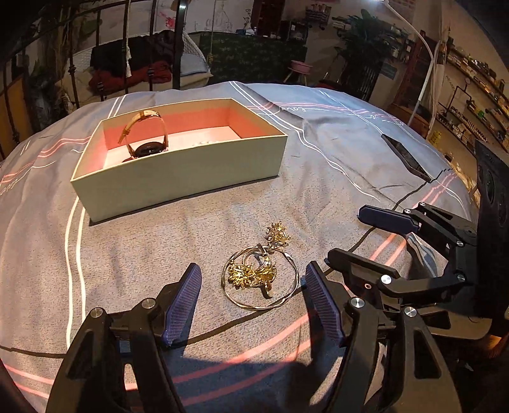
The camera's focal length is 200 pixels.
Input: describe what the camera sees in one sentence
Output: Black robot grippers are over a table with a grey-blue striped cloth, with gold and silver jewelry between the jaws, an open pale box holding a watch behind it, and a cluttered room in the background.
Input: Please determine how far apart the tan-strapped watch at column 146, row 139 and the pale box at column 178, row 171 are. A rough figure will do. Tell me briefly.
Output: It's about 15 cm.
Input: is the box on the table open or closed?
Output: It's open, with its inside visible.
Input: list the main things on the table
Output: pale box, watch, gold and silver jewelry, dark phone-like object, cable, striped cloth
